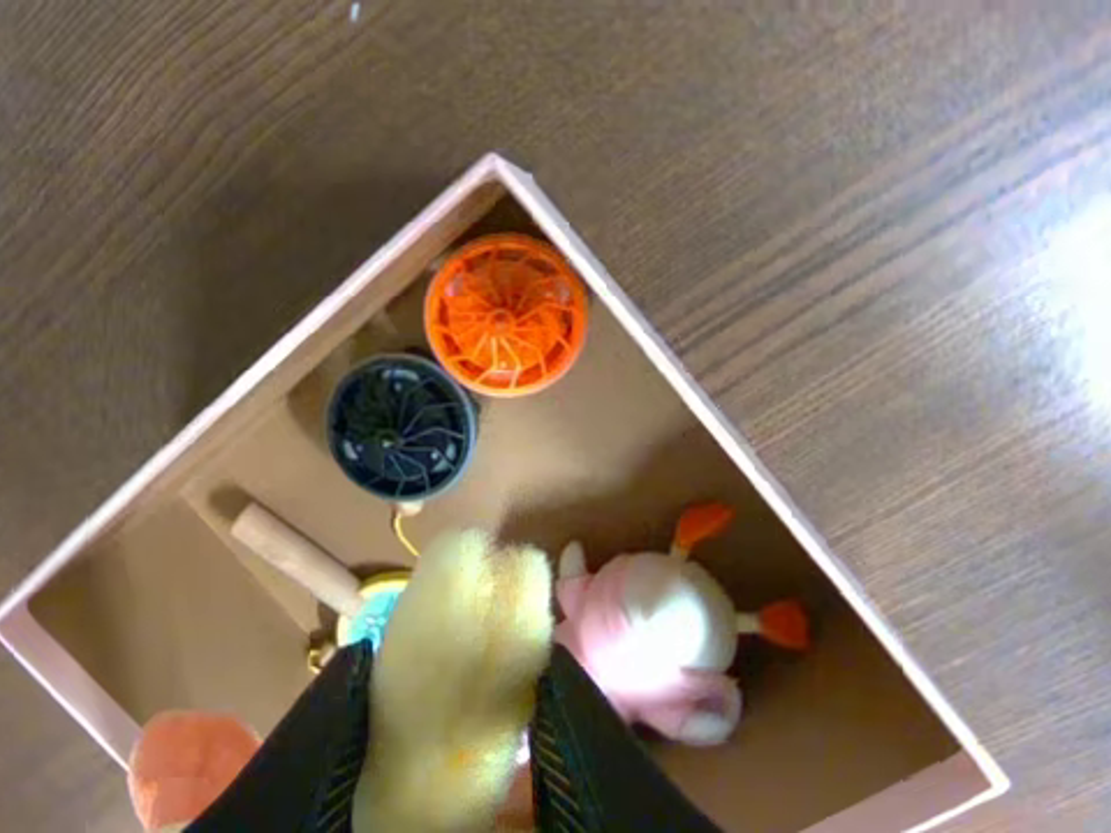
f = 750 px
1. What's the grasp width for the orange disc at [508, 297] (centimeters)? A rough figure will do.
Approx. 5 cm.
2. Along the viewing direction, how far away is the orange disc at [508, 297] (centimeters)? A rough figure will do.
Approx. 23 cm.
